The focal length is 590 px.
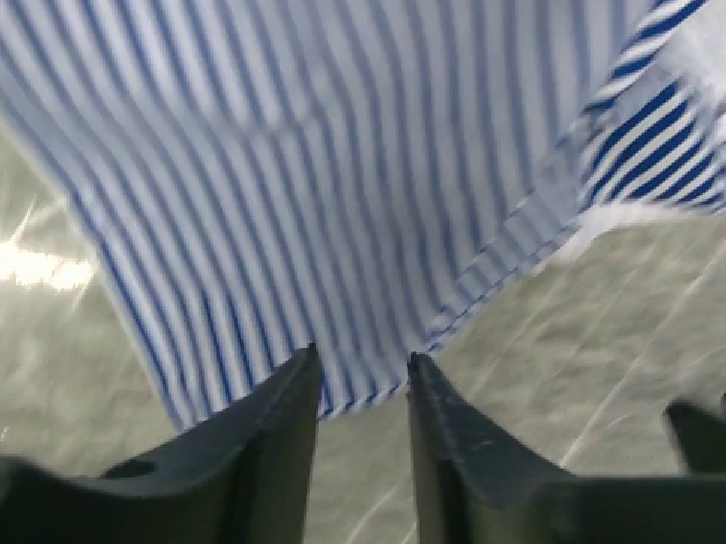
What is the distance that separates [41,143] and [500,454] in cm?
20.6

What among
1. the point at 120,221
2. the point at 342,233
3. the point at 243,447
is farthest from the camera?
the point at 342,233

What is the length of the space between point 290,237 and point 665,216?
0.644 feet

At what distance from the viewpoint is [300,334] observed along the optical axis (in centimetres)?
26.1

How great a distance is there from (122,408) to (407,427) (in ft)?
0.434

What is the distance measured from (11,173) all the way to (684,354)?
0.344 metres

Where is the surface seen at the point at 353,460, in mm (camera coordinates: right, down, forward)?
(-5, 93, 287)

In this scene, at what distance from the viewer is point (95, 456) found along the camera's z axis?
0.252m

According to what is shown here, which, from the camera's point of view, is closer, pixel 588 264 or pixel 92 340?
pixel 92 340

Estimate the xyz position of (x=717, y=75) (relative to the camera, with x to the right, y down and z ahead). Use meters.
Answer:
(0.178, -0.098, 0.288)

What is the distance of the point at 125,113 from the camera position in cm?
22.3

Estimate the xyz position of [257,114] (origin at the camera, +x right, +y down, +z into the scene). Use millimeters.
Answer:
(-42, -62, 236)

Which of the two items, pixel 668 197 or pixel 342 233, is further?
pixel 668 197

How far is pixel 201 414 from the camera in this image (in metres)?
0.260

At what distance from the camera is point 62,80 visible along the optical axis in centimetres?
21.6

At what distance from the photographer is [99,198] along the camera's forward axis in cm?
22.8

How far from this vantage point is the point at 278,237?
0.250 metres

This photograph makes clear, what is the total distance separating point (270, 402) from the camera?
0.105 metres

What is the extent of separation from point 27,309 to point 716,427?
10.91 inches

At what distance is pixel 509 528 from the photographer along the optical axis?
42 millimetres

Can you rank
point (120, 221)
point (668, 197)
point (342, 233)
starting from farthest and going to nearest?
1. point (668, 197)
2. point (342, 233)
3. point (120, 221)

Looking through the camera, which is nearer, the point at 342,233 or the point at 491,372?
the point at 342,233

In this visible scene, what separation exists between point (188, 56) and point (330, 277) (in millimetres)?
104
